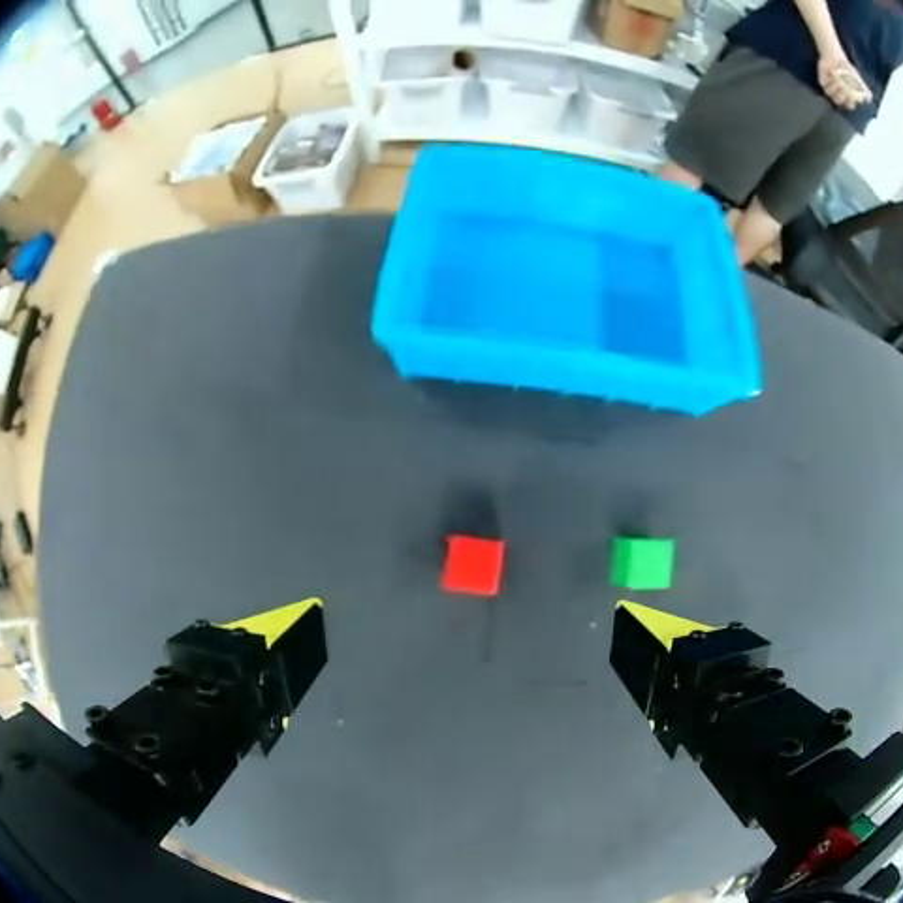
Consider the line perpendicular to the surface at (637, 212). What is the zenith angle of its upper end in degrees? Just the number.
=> 87
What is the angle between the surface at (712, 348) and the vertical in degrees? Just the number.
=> 2
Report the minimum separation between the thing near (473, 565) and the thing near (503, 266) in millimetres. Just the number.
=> 92
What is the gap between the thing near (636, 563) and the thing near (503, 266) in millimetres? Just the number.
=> 84
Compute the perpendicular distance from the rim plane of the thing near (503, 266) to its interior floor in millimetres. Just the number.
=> 70
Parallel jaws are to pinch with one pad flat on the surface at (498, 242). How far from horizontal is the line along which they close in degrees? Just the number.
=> 87
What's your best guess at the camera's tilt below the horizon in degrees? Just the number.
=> 80
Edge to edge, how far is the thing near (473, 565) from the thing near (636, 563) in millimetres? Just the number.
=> 71
